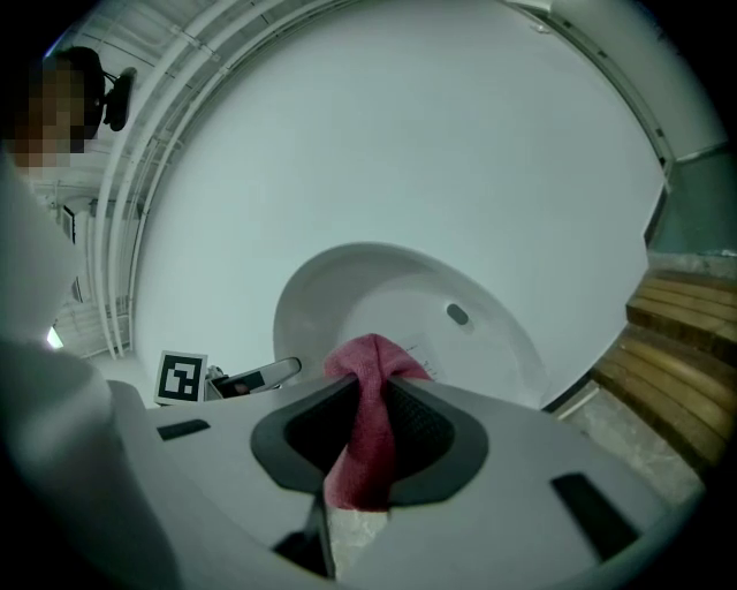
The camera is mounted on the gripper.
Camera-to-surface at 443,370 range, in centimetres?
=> 34.5 cm
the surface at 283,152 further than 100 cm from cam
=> No
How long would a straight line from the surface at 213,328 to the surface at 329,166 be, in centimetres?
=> 91.7 cm
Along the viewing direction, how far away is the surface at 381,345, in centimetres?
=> 11.8 cm
